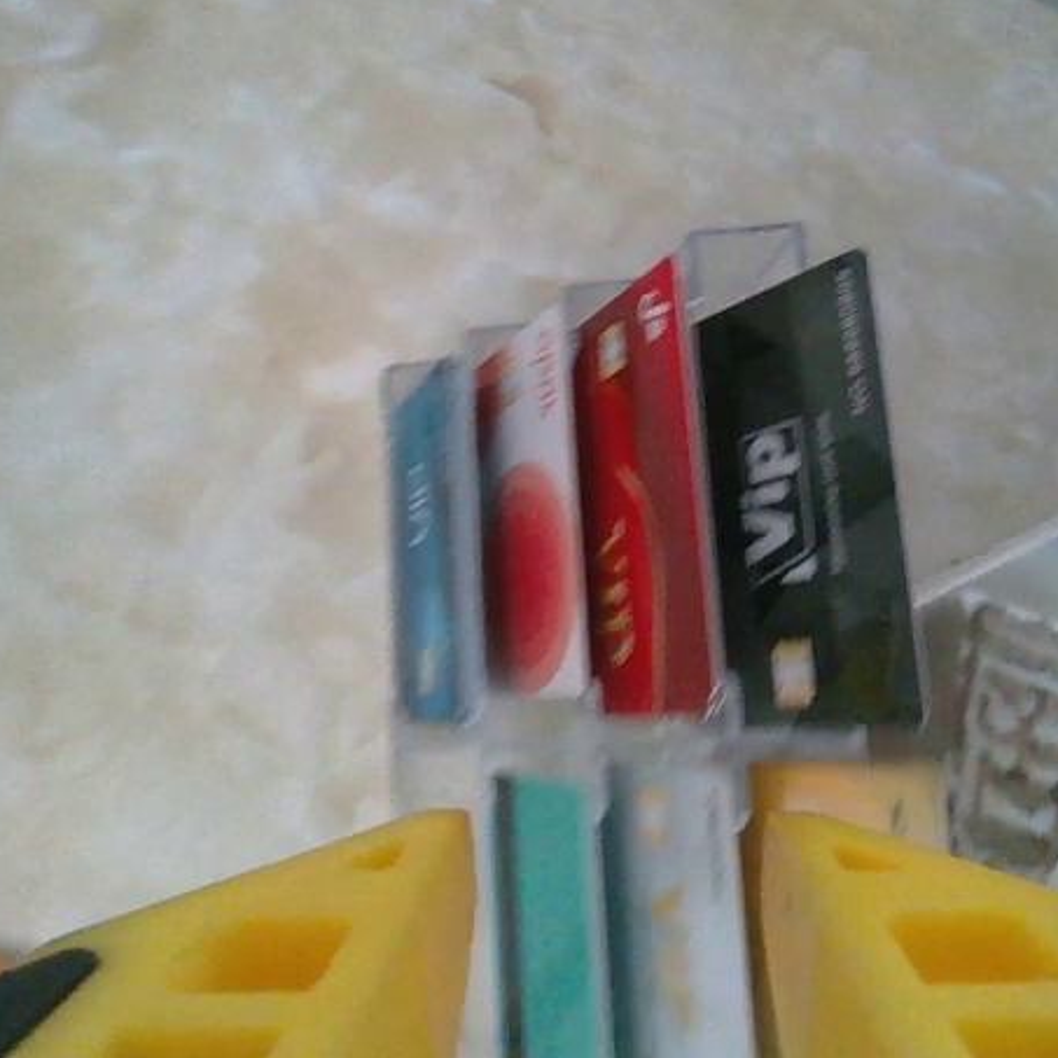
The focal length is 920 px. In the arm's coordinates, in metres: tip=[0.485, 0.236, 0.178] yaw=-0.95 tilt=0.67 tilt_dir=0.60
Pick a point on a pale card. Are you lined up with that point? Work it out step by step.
Pale card: at (676, 921)
Spot straight below the gripper: (609, 788)
Error right in the picture ≈ 0.012 m
Error up in the picture ≈ -0.025 m
Picture right, in the arm's axes = (cos(yaw), sin(yaw)) = (cos(-0.95), sin(-0.95)) = (0.582, -0.813)
Picture up, in the arm's axes = (-sin(yaw), cos(yaw)) = (0.813, 0.582)
Move = error right × picture right + error up × picture up = 0.012 × (0.582, -0.813) + (-0.025) × (0.813, 0.582) = (-0.013, -0.024) m
Goal = tip + move = (0.485, 0.236) + (-0.013, -0.024) = (0.472, 0.212) m
Length of the move = √((-0.013)² + (-0.024)²) = 0.027 m
Lined up (within 0.02 m)? 0.027 ≥ 0.02, so no
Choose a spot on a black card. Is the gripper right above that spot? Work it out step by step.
Black card: at (813, 500)
Spot straight below the gripper: (609, 788)
Error right in the picture ≈ 0.037 m
Error up in the picture ≈ 0.052 m
Picture right, in the arm's axes = (cos(yaw), sin(yaw)) = (cos(-0.95), sin(-0.95)) = (0.582, -0.813)
Picture up, in the arm's axes = (-sin(yaw), cos(yaw)) = (0.813, 0.582)
Move = error right × picture right + error up × picture up = 0.037 × (0.582, -0.813) + 0.052 × (0.813, 0.582) = (0.064, 0.000) m
Goal = tip + move = (0.485, 0.236) + (0.064, 0.000) = (0.549, 0.236) m
Length of the move = √(0.064² + 0.000²) = 0.064 m
Lined up (within 0.02 m)? 0.064 ≥ 0.02, so no
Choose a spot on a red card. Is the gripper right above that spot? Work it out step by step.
Red card: at (638, 500)
Spot straight below the gripper: (609, 788)
Error right in the picture ≈ 0.006 m
Error up in the picture ≈ 0.056 m
Picture right, in the arm's axes = (cos(yaw), sin(yaw)) = (cos(-0.95), sin(-0.95)) = (0.582, -0.813)
Picture up, in the arm's axes = (-sin(yaw), cos(yaw)) = (0.813, 0.582)
Move = error right × picture right + error up × picture up = 0.006 × (0.582, -0.813) + 0.056 × (0.813, 0.582) = (0.049, 0.028) m
Goal = tip + move = (0.485, 0.236) + (0.049, 0.028) = (0.534, 0.264) m
Length of the move = √(0.049² + 0.028²) = 0.056 m
Lined up (within 0.02 m)? 0.056 ≥ 0.02, so no
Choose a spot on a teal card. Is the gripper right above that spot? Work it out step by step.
Teal card: at (545, 921)
Spot straight below the gripper: (609, 788)
Error right in the picture ≈ -0.014 m
Error up in the picture ≈ -0.028 m
Picture right, in the arm's axes = (cos(yaw), sin(yaw)) = (cos(-0.95), sin(-0.95)) = (0.582, -0.813)
Picture up, in the arm's axes = (-sin(yaw), cos(yaw)) = (0.813, 0.582)
Move = error right × picture right + error up × picture up = -0.014 × (0.582, -0.813) + (-0.028) × (0.813, 0.582) = (-0.031, -0.005) m
Goal = tip + move = (0.485, 0.236) + (-0.031, -0.005) = (0.454, 0.231) m
Length of the move = √((-0.031)² + (-0.005)²) = 0.031 m
Lined up (within 0.02 m)? 0.031 ≥ 0.02, so no
